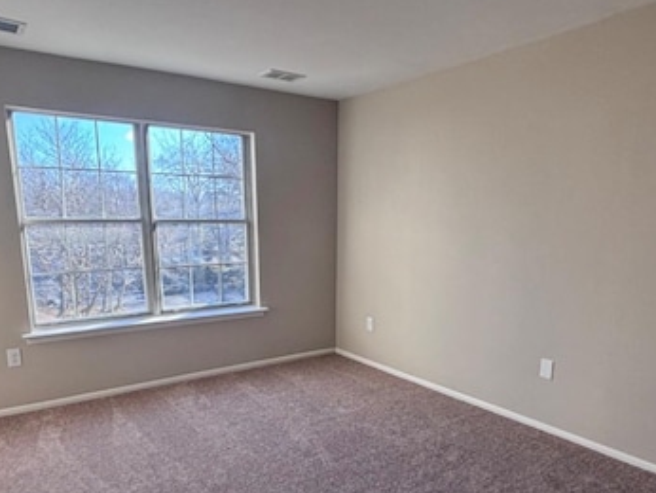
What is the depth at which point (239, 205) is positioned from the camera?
14.2 ft

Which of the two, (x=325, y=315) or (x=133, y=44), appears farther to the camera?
(x=325, y=315)

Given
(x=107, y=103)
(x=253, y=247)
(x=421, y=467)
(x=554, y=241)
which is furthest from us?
(x=253, y=247)

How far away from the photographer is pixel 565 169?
9.89 feet

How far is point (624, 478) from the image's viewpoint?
248 centimetres

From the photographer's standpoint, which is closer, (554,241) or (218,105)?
(554,241)

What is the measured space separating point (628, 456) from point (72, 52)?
403 cm

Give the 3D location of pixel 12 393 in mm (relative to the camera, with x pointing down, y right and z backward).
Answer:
(1000, -2116, -3307)

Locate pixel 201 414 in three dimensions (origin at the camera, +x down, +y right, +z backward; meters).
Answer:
(1.15, -0.85, -3.32)

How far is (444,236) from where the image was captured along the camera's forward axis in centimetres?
378

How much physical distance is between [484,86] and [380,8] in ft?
3.59

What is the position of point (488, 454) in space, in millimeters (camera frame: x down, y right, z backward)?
(1181, 900, -2752)

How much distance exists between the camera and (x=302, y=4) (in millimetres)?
2635

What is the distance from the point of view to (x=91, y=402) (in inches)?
139

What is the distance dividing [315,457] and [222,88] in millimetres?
2821

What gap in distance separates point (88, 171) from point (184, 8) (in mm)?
1484

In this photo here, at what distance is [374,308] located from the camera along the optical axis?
4.44m

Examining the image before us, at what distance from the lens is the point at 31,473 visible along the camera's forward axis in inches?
99.6

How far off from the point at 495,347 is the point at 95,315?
284cm

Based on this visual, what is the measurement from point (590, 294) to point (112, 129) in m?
3.26

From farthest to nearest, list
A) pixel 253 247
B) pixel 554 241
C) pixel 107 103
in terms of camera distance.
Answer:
1. pixel 253 247
2. pixel 107 103
3. pixel 554 241

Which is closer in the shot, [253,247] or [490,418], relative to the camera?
[490,418]

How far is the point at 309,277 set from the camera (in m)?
4.65
